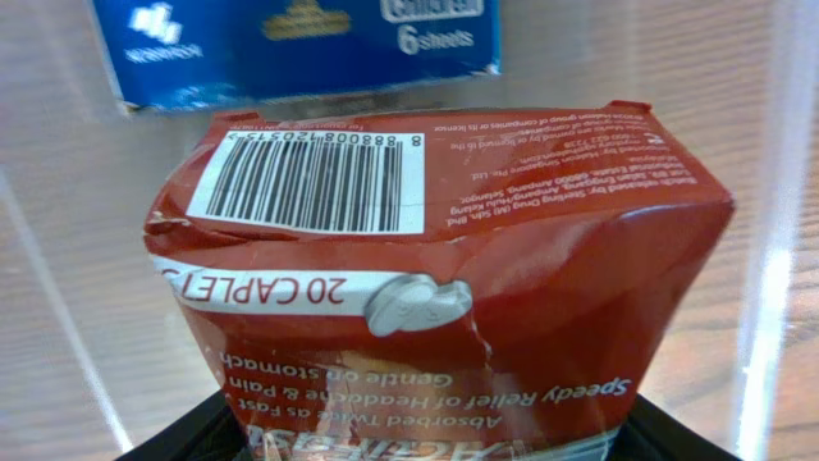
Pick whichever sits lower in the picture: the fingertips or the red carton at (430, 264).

the fingertips

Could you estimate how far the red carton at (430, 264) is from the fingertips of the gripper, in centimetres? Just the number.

5.3

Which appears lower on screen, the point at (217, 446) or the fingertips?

the point at (217, 446)

